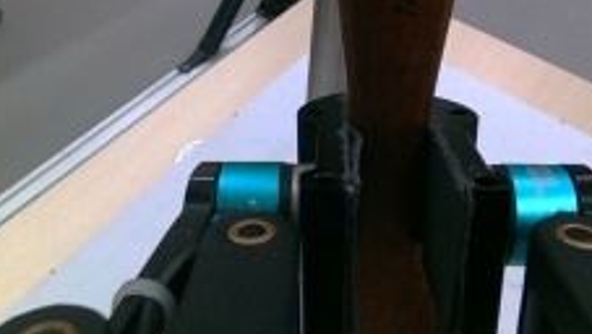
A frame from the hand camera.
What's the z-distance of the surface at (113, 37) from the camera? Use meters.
1.542m
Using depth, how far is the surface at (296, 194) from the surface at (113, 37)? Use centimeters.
158.5cm
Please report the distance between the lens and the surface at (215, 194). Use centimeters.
8.2cm
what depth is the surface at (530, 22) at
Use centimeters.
170.2cm
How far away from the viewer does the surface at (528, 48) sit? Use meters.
1.618m
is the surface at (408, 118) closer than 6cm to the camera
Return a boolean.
False
